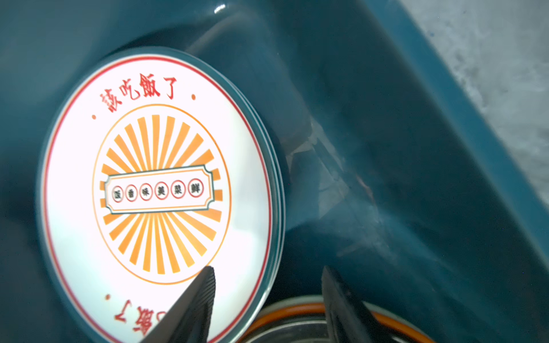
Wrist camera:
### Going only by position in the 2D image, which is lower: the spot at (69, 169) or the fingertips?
The fingertips.

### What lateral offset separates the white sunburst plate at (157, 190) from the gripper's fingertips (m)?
0.077 m left.

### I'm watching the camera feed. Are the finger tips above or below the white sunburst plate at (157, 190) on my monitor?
Below.

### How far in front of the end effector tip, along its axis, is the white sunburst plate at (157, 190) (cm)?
4.8 cm.

